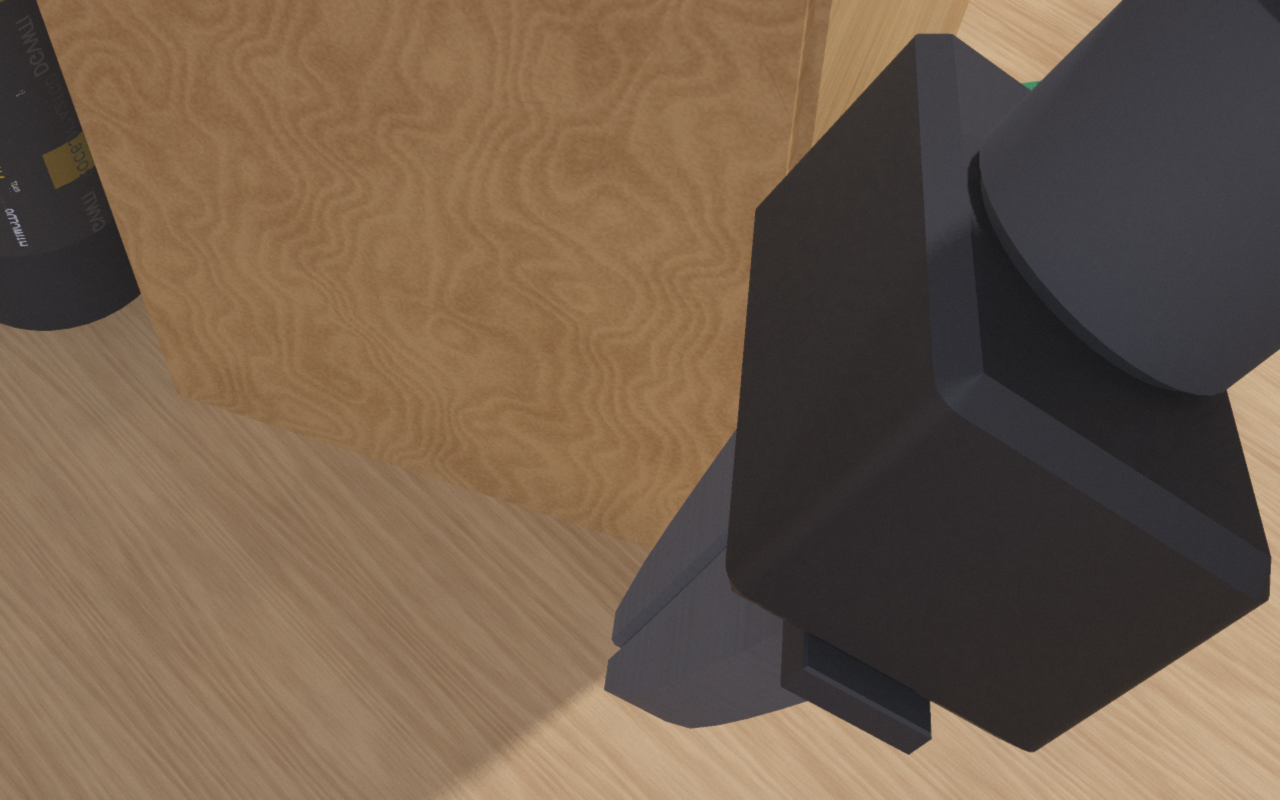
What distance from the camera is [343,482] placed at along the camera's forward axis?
0.54 m

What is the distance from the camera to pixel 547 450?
50.4 centimetres

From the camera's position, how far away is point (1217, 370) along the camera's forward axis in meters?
0.21

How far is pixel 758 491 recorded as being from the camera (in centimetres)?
22.0

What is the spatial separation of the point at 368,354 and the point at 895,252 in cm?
30.3

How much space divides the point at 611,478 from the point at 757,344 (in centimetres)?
25.9

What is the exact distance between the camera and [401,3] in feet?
1.24

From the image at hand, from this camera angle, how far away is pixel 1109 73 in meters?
0.20

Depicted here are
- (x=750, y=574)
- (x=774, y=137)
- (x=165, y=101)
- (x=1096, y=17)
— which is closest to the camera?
(x=750, y=574)

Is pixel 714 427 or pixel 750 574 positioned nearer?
pixel 750 574

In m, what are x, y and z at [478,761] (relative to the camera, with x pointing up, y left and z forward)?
(-0.108, 0.048, 0.482)

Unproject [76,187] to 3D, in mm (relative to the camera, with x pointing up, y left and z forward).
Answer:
(71, 188, 535)

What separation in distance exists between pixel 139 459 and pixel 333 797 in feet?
0.47

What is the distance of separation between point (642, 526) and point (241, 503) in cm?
13.5

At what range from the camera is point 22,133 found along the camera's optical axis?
0.51 metres

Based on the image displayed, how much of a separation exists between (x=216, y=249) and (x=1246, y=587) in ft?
1.16

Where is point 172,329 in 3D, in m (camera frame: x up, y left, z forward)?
(0.023, 0.154, 0.530)

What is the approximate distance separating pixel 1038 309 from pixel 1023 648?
0.150ft

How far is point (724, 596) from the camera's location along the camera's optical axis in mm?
264

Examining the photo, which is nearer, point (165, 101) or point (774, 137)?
point (774, 137)

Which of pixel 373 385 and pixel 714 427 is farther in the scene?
pixel 373 385

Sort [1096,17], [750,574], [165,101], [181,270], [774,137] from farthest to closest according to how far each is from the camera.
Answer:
[1096,17], [181,270], [165,101], [774,137], [750,574]

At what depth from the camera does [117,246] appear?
1.858 feet
